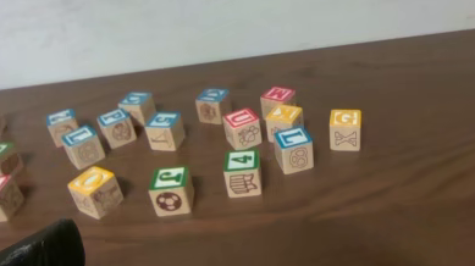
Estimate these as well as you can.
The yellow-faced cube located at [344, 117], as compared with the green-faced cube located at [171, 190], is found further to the right in the image.
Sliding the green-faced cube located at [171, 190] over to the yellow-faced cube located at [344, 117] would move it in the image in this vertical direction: up.
